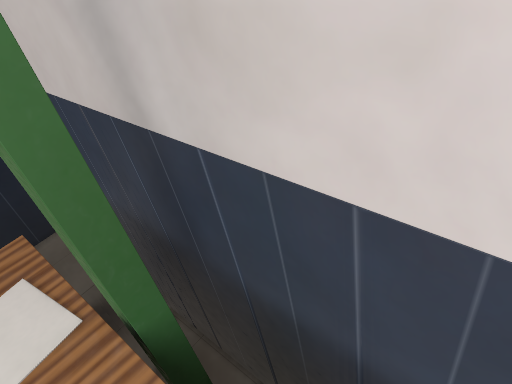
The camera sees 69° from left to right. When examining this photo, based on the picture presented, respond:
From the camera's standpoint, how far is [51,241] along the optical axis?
101.70 inches

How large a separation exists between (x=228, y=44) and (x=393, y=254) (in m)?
0.390

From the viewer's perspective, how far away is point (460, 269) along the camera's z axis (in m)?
0.484

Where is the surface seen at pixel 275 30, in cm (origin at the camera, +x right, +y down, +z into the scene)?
(2.4, -20.0, 45.8)

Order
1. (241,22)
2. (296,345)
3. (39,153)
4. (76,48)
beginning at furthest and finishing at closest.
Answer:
(296,345)
(76,48)
(39,153)
(241,22)

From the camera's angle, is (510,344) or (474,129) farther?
(510,344)

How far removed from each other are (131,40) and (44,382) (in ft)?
2.319

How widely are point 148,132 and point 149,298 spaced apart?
1.257ft

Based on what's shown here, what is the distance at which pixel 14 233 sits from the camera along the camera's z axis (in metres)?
2.450

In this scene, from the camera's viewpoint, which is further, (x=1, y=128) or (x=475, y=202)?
(x=1, y=128)

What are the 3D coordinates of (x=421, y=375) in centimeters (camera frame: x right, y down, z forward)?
(31.2, 34.6, 69.9)

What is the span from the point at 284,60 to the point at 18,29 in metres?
0.964

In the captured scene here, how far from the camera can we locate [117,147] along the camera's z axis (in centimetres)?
107.9

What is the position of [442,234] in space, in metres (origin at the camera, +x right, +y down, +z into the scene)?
(0.236, 0.054, 0.470)

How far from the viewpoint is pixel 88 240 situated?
0.675 meters

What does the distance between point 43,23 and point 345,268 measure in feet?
3.002

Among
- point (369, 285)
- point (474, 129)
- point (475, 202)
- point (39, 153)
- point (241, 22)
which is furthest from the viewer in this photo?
point (369, 285)

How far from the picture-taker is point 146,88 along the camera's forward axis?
760mm

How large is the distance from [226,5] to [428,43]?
0.266 m

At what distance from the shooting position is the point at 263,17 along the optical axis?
18.07 inches

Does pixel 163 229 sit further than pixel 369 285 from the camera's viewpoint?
Yes

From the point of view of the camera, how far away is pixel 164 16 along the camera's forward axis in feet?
1.924

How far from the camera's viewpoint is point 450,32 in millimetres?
331
